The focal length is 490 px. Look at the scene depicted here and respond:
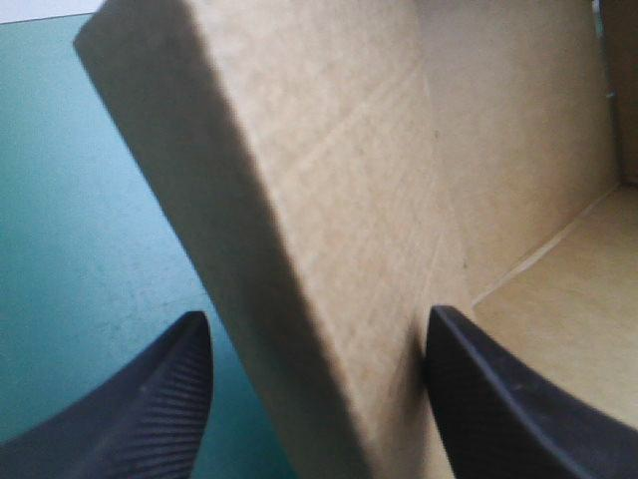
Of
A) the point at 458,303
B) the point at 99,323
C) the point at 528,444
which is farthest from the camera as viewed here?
the point at 99,323

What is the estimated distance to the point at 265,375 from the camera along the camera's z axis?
0.116 meters

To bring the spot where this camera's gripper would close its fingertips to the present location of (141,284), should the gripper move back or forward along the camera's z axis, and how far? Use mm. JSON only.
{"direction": "forward", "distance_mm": 283}

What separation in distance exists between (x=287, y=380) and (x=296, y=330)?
22mm

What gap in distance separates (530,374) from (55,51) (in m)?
0.524

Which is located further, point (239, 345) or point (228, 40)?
point (239, 345)

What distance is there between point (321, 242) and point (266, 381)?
47 mm

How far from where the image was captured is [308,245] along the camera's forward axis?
8.4 centimetres

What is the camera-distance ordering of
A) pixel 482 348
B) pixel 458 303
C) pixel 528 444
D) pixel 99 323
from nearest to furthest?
1. pixel 528 444
2. pixel 482 348
3. pixel 458 303
4. pixel 99 323

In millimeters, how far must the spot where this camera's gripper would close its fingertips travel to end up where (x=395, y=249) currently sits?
29

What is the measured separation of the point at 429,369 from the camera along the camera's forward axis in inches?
4.55

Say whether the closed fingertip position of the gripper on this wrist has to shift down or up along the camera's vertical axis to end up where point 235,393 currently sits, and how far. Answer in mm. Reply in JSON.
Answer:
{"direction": "down", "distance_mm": 107}

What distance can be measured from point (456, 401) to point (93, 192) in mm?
400

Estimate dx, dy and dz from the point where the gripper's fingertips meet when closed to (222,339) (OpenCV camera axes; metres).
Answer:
(-0.076, 0.069, 0.279)

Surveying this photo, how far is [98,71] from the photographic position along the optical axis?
0.096 meters

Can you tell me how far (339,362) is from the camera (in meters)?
0.089

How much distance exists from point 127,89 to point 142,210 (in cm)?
36.0

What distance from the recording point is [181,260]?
1.378ft

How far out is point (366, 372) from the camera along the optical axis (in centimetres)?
9.7

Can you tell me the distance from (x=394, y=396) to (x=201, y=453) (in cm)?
30.1

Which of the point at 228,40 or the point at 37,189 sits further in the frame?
the point at 37,189

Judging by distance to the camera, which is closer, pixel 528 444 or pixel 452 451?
pixel 528 444

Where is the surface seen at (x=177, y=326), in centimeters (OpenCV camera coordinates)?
(-2.9, 2.4, 10.6)

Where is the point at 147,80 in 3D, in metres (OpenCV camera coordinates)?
(-0.028, -0.023, 0.084)

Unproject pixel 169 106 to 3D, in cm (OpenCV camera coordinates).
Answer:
(-2.4, -1.8, 8.2)

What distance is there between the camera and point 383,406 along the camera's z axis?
0.102 m

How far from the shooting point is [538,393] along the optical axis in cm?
7.9
